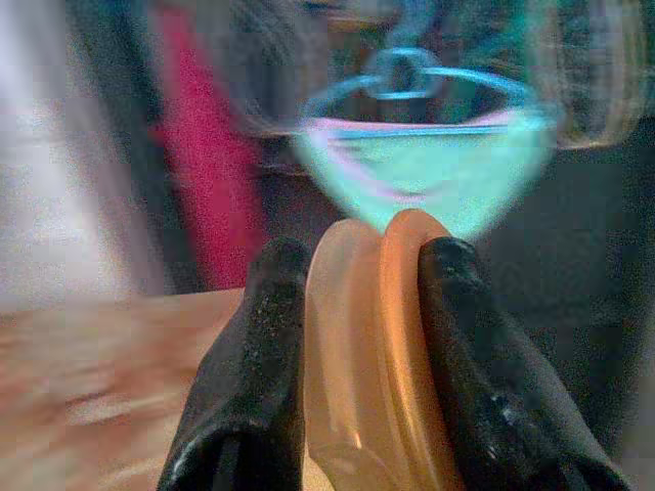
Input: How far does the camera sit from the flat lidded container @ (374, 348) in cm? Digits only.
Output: 7.5
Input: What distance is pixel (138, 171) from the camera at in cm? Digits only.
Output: 52.9
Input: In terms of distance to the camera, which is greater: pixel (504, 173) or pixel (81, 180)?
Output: pixel (81, 180)
